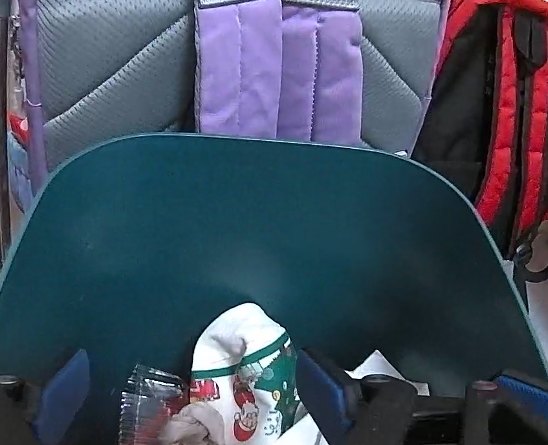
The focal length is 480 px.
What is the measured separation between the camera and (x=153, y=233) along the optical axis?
0.932 ft

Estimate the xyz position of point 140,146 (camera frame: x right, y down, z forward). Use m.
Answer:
(-0.071, -0.041, 0.251)

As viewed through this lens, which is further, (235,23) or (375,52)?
(375,52)

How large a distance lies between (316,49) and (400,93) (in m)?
0.093

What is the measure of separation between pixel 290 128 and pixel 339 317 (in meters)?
0.135

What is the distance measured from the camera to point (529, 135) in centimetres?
51.7

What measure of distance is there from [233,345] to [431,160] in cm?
31.7

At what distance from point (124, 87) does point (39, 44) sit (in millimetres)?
59

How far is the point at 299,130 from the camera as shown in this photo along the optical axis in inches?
12.32

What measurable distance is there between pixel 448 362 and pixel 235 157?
0.543ft

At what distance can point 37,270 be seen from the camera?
0.198m

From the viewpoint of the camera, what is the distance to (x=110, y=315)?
0.286 m

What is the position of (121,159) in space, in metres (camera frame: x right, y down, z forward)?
(-0.081, -0.034, 0.249)

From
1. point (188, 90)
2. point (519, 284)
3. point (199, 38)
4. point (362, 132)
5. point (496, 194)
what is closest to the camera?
point (199, 38)

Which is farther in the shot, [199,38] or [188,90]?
[188,90]

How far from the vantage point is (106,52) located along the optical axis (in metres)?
0.255

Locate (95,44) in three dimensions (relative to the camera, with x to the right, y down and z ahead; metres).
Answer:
(-0.099, -0.103, 0.250)

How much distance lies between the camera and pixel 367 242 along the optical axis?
30.6cm

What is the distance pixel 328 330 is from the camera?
344 mm

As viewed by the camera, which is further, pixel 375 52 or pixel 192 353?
pixel 192 353

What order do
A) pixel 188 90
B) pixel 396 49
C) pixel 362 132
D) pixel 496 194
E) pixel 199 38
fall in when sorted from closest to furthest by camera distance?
1. pixel 199 38
2. pixel 188 90
3. pixel 396 49
4. pixel 362 132
5. pixel 496 194

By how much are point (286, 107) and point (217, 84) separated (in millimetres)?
58

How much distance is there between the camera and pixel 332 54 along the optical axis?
0.282m
